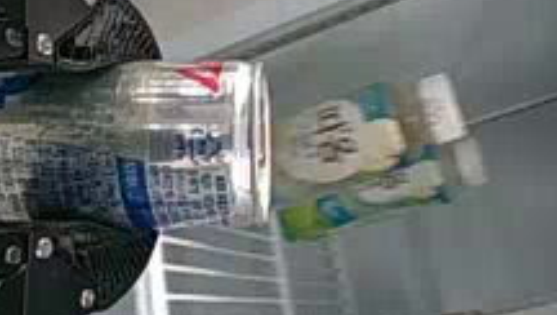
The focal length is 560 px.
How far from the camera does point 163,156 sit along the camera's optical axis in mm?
154

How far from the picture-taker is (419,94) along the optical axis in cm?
31.4

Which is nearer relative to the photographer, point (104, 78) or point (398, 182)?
point (104, 78)

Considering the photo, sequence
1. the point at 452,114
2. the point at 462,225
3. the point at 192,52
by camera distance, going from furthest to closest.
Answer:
1. the point at 462,225
2. the point at 192,52
3. the point at 452,114

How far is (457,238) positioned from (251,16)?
1.173ft

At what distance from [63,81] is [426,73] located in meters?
0.338

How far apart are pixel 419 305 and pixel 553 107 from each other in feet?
0.816

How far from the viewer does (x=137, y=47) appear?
0.177 m

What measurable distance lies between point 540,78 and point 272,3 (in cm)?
29.6

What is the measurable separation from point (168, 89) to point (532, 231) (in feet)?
1.588

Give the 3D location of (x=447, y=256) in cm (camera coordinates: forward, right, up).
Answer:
(57.6, 17.8, -10.4)

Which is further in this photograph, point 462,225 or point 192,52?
point 462,225

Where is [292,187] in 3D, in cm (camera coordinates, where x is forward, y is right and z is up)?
(33.7, 0.9, -1.8)

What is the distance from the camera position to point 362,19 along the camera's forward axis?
1.167 feet

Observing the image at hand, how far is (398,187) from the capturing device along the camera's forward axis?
444 mm

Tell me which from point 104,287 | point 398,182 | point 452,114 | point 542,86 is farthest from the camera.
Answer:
point 542,86

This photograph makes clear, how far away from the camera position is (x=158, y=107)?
15.9 centimetres

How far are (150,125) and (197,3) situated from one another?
0.179 metres

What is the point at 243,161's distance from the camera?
15.3 centimetres

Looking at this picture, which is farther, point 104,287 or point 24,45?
point 104,287

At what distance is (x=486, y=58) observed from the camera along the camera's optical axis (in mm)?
436

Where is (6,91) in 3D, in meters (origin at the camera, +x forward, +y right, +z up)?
(0.164, -0.075, 0.019)

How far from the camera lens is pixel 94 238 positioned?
148 millimetres
